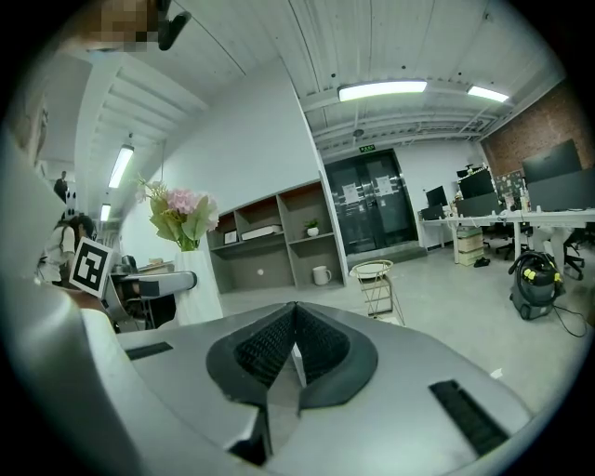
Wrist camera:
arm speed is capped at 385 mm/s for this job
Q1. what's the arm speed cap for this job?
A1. 385 mm/s

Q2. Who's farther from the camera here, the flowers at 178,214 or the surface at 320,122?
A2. surface at 320,122

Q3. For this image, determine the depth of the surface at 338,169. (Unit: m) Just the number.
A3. 3.28

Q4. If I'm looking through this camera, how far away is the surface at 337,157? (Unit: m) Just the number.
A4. 3.09

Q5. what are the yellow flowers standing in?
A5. the flowers are pink, in a white vase

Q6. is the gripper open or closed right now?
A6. the gripper looks closed, with its jaw tips touching.

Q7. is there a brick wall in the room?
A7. yes, on the right

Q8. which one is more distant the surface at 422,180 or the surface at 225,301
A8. surface at 422,180

